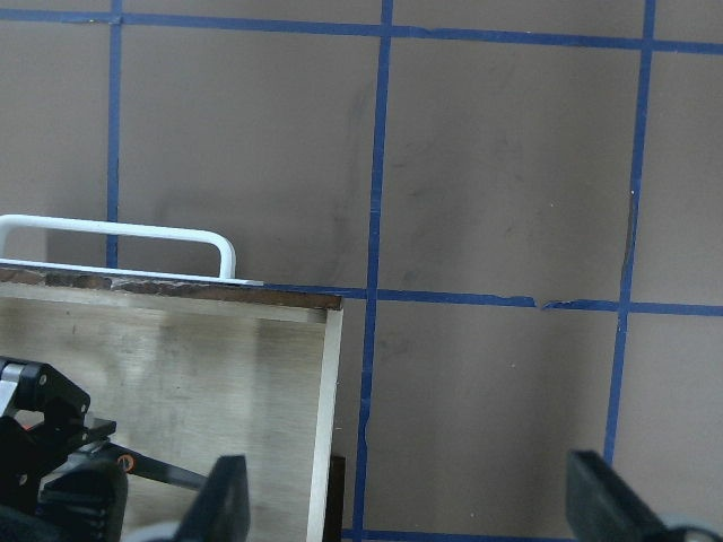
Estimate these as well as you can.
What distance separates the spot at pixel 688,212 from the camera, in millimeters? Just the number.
486
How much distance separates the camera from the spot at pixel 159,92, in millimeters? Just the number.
475
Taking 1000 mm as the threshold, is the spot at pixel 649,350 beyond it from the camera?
No.
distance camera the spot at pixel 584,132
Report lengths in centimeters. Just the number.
47.9
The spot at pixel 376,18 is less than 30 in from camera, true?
Yes.
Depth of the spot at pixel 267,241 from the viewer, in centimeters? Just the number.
48.8
